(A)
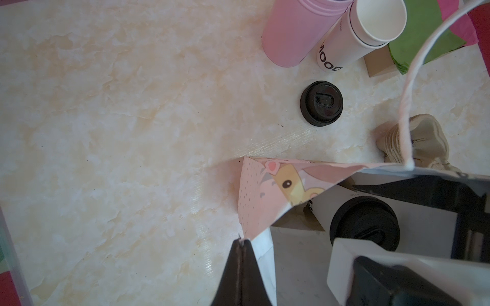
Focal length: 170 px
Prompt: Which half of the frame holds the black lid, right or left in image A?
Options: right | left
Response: right

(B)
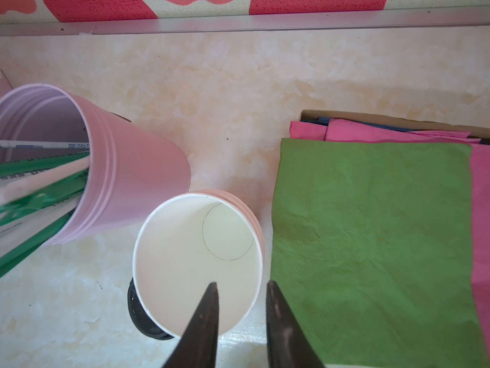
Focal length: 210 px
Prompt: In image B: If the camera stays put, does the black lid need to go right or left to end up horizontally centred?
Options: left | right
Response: right

